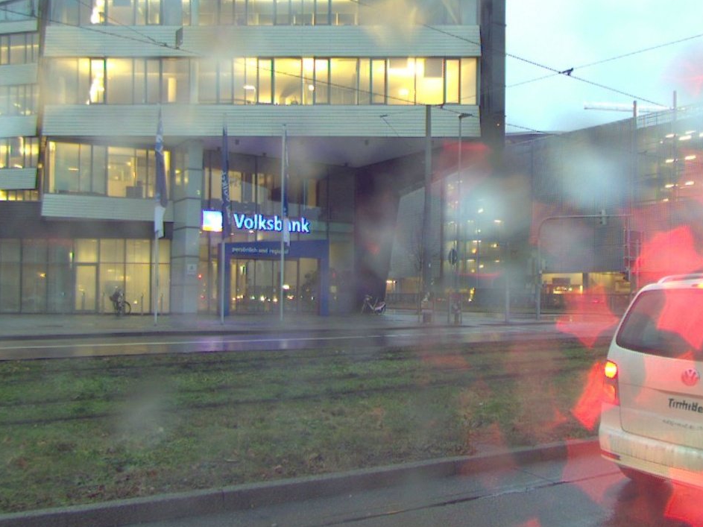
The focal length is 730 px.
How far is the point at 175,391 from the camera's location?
8.96 m

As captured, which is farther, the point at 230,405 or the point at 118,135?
the point at 118,135

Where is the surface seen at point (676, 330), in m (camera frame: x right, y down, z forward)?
(2.16, 0.43, 5.01)

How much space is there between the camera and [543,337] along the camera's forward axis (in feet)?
68.1

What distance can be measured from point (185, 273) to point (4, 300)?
1010 centimetres

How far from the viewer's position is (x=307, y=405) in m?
8.15

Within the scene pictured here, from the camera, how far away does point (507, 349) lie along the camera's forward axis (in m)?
16.0

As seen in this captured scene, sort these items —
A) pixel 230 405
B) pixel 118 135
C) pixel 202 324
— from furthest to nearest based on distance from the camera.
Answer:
pixel 118 135, pixel 202 324, pixel 230 405

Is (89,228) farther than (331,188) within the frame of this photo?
No

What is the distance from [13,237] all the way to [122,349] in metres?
26.6

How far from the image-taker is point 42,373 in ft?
34.9

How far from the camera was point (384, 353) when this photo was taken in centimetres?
1483

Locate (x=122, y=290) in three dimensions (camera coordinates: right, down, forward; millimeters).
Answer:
(-11855, 1346, 37304)

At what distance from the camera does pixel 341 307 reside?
4213 centimetres

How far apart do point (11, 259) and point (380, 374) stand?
3190cm

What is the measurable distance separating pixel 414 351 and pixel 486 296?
64.0m

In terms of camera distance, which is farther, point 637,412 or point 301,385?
point 301,385

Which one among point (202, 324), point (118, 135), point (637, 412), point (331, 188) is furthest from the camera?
point (331, 188)

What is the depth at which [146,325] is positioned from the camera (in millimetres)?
20555

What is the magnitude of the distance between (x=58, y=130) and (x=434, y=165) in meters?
18.0

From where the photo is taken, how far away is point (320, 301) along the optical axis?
3918 cm

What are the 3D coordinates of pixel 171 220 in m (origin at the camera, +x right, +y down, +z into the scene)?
(-9.20, -2.10, 37.07)

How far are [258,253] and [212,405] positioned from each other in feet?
105
